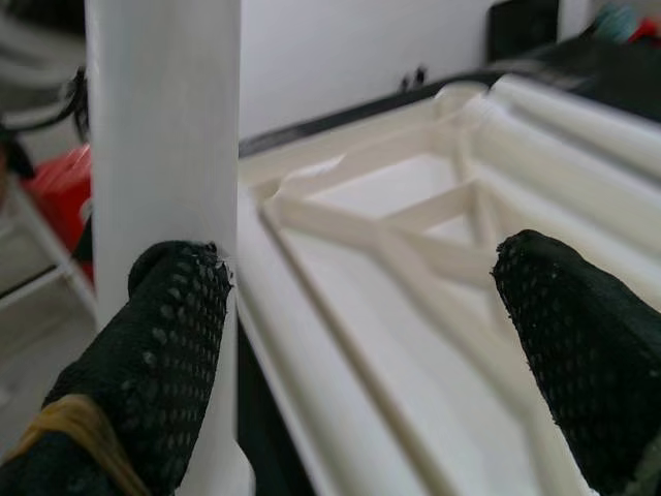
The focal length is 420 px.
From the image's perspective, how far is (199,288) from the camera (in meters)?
0.079

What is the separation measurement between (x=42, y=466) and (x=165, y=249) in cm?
4.1

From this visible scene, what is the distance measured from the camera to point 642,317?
6.2 cm

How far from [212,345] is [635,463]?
70mm

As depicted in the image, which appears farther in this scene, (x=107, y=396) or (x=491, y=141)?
(x=491, y=141)

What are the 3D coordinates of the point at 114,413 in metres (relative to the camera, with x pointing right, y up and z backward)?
(-0.029, -0.023, -0.055)

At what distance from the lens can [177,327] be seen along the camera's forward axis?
0.222 feet

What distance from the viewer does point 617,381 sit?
61 millimetres

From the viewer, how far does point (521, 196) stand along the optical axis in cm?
34.0

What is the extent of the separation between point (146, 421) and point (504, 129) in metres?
0.385

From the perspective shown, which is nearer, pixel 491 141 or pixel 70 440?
pixel 70 440

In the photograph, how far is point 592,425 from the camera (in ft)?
0.218

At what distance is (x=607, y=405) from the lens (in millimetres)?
63

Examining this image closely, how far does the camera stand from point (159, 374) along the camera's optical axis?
0.200 feet

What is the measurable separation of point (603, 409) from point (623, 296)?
0.018 meters

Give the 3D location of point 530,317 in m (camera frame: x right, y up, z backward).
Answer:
(0.040, -0.015, -0.084)

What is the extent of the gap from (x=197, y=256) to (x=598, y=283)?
73 millimetres

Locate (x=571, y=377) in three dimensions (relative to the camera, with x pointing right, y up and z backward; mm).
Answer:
(41, -23, -71)

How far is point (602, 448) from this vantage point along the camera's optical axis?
0.065 m

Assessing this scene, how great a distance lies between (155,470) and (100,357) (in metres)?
0.018
